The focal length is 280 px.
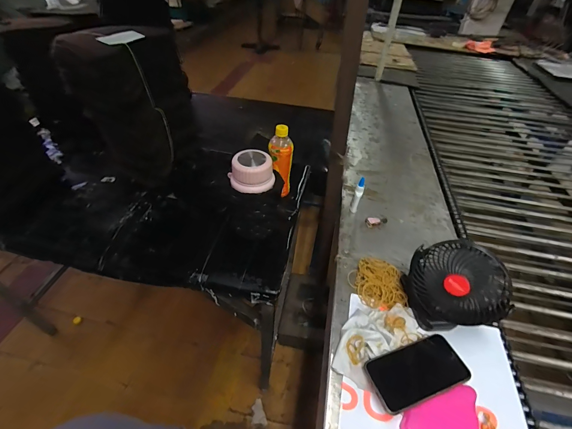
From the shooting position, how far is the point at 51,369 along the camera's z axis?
1.051 meters

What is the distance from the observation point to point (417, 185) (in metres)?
0.855

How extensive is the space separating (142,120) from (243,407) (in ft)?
3.345

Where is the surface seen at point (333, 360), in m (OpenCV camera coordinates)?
(0.083, 0.253, 0.492)

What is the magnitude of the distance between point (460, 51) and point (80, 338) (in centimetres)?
267.2

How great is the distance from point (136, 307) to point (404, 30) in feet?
7.808

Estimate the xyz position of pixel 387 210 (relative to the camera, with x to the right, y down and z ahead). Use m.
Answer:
(0.278, -0.011, 0.780)

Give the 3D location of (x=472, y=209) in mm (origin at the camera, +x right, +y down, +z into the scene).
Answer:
(1145, -31, 1744)

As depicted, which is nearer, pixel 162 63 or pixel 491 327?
pixel 491 327

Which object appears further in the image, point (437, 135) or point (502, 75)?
point (437, 135)

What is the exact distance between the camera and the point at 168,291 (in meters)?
1.325

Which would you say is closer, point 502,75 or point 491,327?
point 491,327

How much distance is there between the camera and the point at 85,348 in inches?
43.59

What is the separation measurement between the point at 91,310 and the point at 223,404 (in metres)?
0.695

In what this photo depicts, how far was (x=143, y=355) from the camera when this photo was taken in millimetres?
1127

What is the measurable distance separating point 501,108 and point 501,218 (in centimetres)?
72.5

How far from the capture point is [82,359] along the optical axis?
3.536 ft

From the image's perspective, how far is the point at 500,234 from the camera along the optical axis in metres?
1.614

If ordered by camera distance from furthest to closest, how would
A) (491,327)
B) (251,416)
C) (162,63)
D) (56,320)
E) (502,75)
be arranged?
(502,75)
(56,320)
(251,416)
(162,63)
(491,327)

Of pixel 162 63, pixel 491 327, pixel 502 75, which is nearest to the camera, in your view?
pixel 491 327

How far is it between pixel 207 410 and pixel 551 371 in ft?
4.640

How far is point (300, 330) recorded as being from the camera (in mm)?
1130

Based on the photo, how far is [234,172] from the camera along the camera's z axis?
23.37 inches
